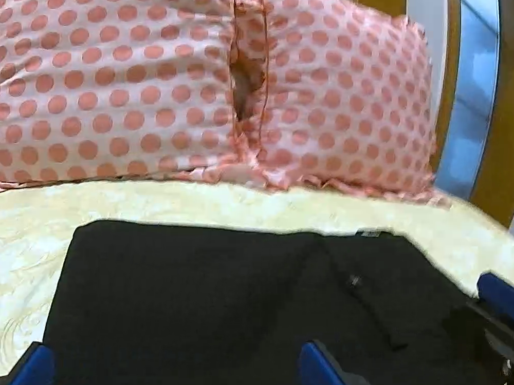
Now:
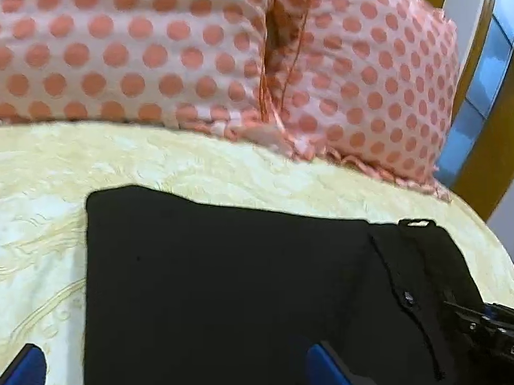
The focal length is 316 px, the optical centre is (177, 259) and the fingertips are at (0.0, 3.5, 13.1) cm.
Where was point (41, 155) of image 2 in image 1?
[47, 209]
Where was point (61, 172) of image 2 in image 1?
[60, 220]
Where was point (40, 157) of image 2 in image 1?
[46, 210]
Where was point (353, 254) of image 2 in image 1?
[304, 262]
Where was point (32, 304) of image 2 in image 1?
[27, 305]
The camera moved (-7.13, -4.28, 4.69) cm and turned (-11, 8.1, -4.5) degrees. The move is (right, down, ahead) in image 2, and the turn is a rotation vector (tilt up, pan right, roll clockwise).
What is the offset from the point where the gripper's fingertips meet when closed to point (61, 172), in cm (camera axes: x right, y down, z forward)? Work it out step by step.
Same point in image 1: (60, 220)
Lens distortion: noticeable, but triangulation still works here
Corrected for the turn = (60, 220) rotated by (11, -8.1, 4.5) degrees = (5, 139)
Parallax in x = 5 - 61 = -56 px
Pixels from centre = 5 - 177 = -172 px
Depth = (focal length * move right - pixels from centre * move ahead) / parallax = (316 * (-7.13) - (-172) * 4.69) / (-56) = (-2253.08 - (-806.68)) / (-56) = -1446.4 / (-56) = 25.8 cm
Right of the camera ≈ -10.2 cm
Down from the camera ≈ -7.7 cm
Offset = (right, down, depth) - fingertips = (-10.2, -7.7, 25.8) - (0.0, 3.5, 13.1) = (-10.2, -11.2, 12.7) cm
Would closing now pinch that exact spot? no
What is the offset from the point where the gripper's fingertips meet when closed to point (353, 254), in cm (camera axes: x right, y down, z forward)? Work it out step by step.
Same point in image 1: (304, 262)
Lens distortion: too large to triangulate
Depth ≈ 21.2 cm
Right of the camera ≈ 13.3 cm
Down from the camera ≈ -0.3 cm
Offset = (right, down, depth) - fingertips = (13.3, -0.3, 21.2) - (0.0, 3.5, 13.1) = (13.3, -3.8, 8.1) cm
Would closing now pinch that exact spot? no
